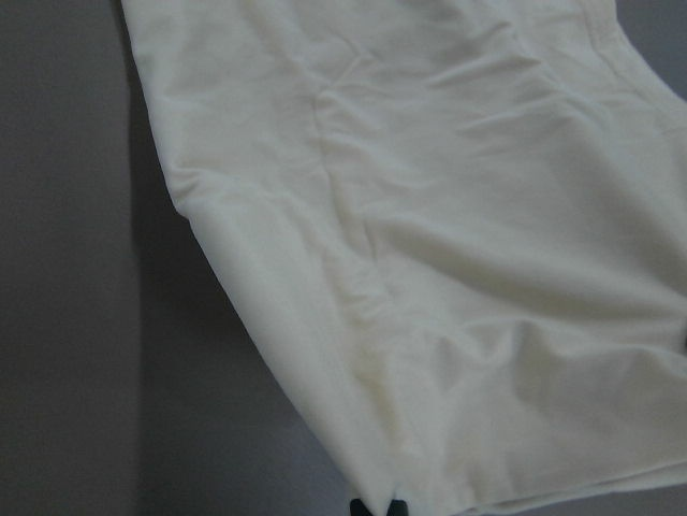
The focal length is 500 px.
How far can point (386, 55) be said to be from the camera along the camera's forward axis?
289 mm

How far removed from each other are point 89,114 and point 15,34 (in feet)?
0.15

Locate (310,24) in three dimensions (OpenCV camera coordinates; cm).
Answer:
(-1.8, -13.0, 27.5)

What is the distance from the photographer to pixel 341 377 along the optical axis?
6.31 inches

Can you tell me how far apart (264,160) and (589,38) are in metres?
0.26

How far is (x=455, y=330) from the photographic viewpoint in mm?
243

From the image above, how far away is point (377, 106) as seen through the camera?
28.0cm

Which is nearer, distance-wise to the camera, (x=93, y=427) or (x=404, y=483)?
(x=404, y=483)

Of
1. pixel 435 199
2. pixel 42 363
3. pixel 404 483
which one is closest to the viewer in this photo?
pixel 404 483

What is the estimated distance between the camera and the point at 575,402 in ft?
0.77

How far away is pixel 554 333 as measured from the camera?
0.804 ft

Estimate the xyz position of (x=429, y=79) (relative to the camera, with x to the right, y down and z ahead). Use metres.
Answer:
(0.051, -0.108, 0.296)

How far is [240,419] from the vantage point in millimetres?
260

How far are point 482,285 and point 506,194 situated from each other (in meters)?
0.06

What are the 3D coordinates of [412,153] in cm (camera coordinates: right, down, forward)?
(3.8, -6.0, 27.9)

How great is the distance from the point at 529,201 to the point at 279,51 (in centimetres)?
16.1

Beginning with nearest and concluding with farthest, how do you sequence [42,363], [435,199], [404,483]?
[404,483], [42,363], [435,199]

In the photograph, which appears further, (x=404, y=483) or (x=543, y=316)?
(x=543, y=316)

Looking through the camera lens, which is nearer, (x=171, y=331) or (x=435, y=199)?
(x=171, y=331)

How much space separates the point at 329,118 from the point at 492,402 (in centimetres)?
16.5

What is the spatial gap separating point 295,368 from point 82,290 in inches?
5.46

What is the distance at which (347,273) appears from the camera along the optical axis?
9.54 inches

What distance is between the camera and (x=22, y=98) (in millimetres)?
230
